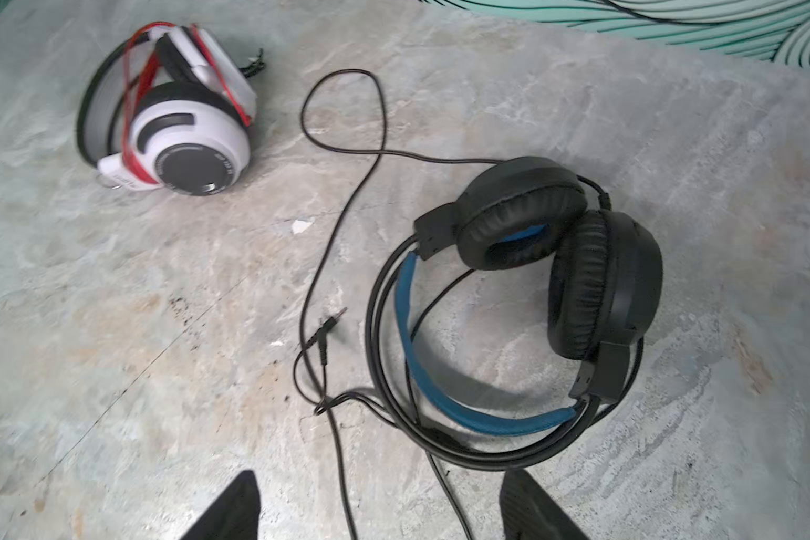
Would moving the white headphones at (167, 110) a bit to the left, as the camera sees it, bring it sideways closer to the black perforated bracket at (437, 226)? no
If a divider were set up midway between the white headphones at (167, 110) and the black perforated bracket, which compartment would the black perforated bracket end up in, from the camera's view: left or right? right
